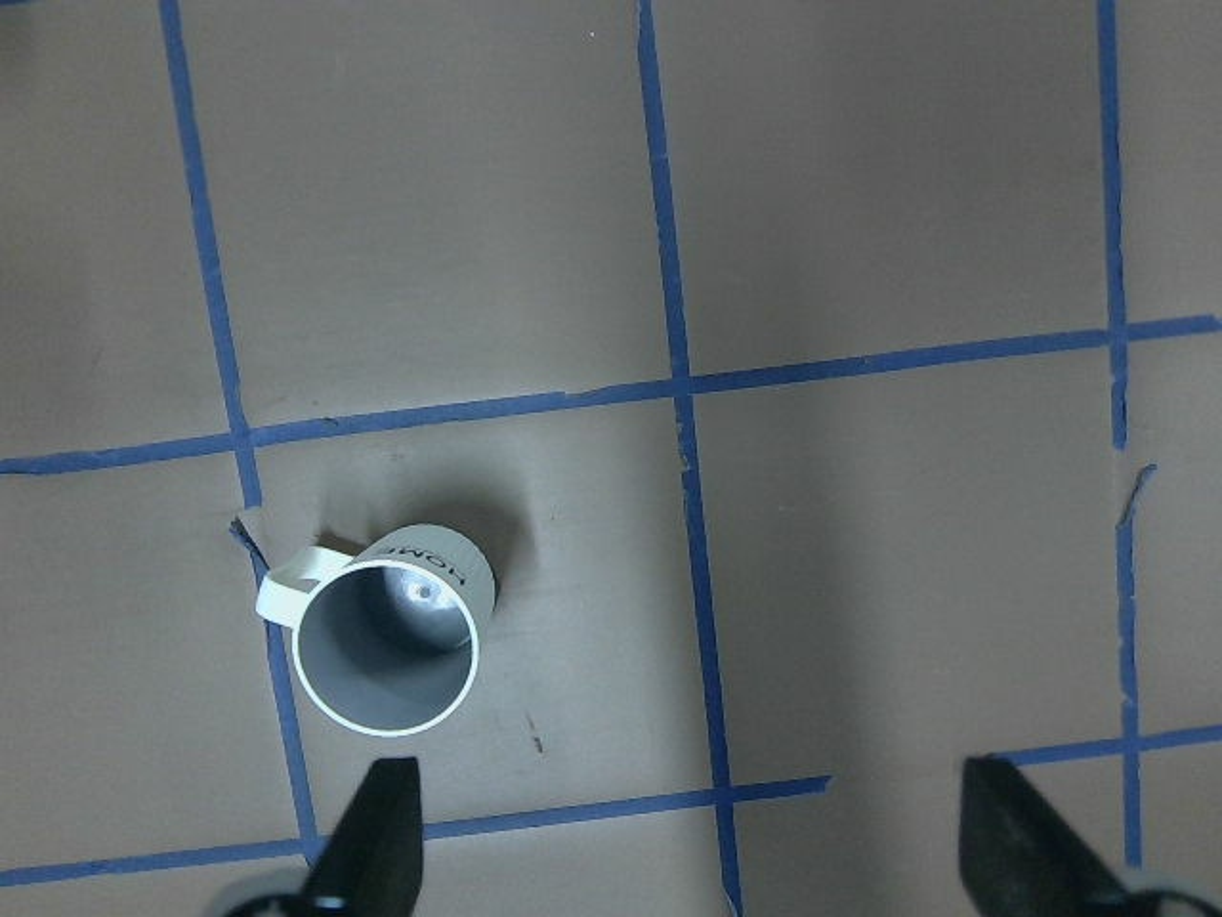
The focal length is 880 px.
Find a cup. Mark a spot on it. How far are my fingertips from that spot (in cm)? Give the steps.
Where the fingertips would meet: at (684, 778), depth ~ 16.0 cm
Cup: at (384, 621), depth ~ 49.4 cm
Ahead = object depth - fingertip depth = 49.4 - 16.0 = 33.4 cm
Right of the fingertips ~ -14.3 cm
Down from the fingertips ~ 3.4 cm
Total distance = sqrt(ahead**2 + right**2 + down**2) = sqrt(33.4**2 + (-14.3)**2 + 3.4**2) = 36.5 cm
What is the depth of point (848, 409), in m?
0.483
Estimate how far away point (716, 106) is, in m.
0.460
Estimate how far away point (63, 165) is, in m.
0.457
